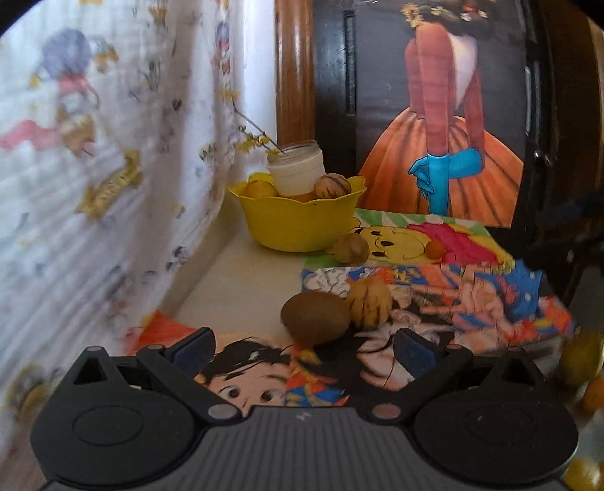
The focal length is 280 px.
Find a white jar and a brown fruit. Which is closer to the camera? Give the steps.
White jar: at (296, 169), depth ≈ 36.8 cm
Brown fruit: at (315, 317), depth ≈ 24.2 cm
Comparison: 24.2 < 36.8
Closer to the camera: brown fruit
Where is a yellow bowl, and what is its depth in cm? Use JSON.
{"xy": [290, 226], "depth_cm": 37.5}
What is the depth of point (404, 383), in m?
0.211
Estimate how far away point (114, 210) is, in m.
0.154
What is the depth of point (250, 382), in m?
0.217
